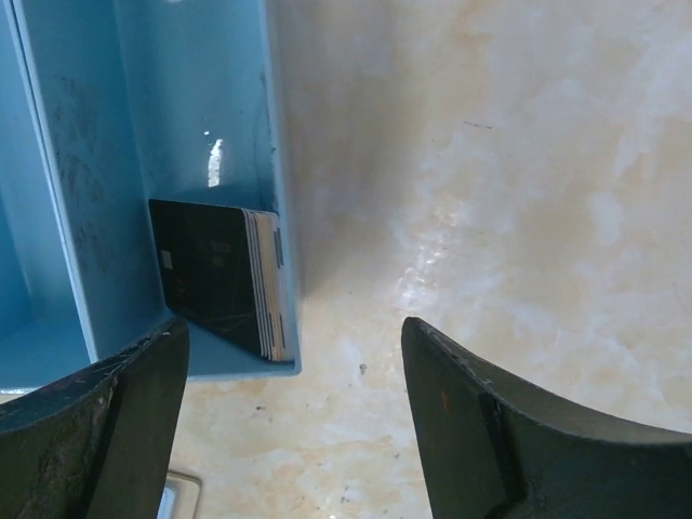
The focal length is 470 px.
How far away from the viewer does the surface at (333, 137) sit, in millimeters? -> 212
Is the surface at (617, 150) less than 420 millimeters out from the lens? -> Yep.
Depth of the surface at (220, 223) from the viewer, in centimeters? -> 16.7
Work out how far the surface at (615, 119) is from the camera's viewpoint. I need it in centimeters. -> 21.2
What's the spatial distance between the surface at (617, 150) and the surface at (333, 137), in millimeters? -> 126
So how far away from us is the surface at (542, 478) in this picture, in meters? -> 0.065
